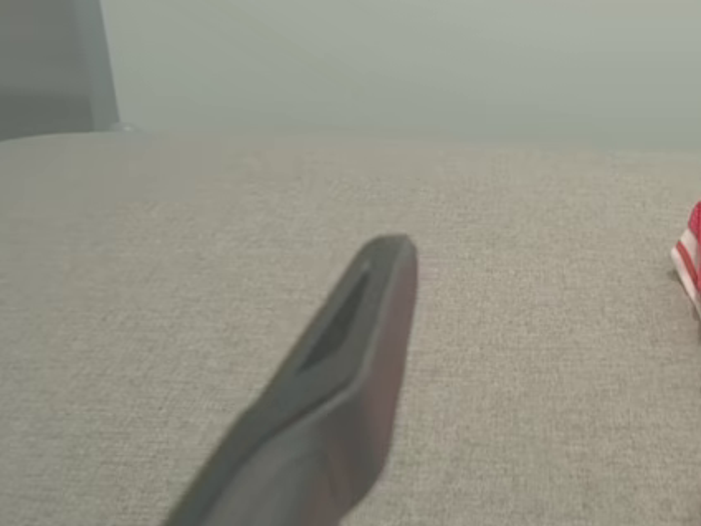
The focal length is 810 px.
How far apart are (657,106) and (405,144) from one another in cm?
35.5

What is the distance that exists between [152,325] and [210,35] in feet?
1.63

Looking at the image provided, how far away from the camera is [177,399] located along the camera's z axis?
0.32 metres

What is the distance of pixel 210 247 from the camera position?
1.328 feet

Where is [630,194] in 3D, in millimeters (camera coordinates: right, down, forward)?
(153, -37, 429)

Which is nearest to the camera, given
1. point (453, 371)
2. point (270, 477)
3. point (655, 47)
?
point (270, 477)

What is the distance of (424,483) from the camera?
0.27 meters

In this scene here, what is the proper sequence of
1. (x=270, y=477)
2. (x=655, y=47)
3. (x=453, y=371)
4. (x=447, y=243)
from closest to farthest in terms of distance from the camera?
(x=270, y=477) < (x=453, y=371) < (x=447, y=243) < (x=655, y=47)

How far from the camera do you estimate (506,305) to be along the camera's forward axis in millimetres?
343

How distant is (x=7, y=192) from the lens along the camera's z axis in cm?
47.4

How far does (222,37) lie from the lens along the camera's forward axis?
79.1cm

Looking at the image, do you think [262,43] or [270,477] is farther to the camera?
[262,43]

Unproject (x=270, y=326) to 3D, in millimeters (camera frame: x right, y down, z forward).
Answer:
(-29, 25, 345)

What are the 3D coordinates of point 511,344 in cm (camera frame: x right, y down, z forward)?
(6.2, 3.3, 31.9)

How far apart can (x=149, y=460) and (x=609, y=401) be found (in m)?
0.15

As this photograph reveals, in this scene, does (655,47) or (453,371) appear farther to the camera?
(655,47)

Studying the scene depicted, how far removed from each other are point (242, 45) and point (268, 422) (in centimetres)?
75.1

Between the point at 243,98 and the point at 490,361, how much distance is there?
56.4cm

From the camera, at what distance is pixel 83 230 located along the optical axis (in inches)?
16.95

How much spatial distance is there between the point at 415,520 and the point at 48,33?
7.272ft

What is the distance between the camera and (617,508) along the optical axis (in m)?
0.25

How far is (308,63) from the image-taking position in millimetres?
787
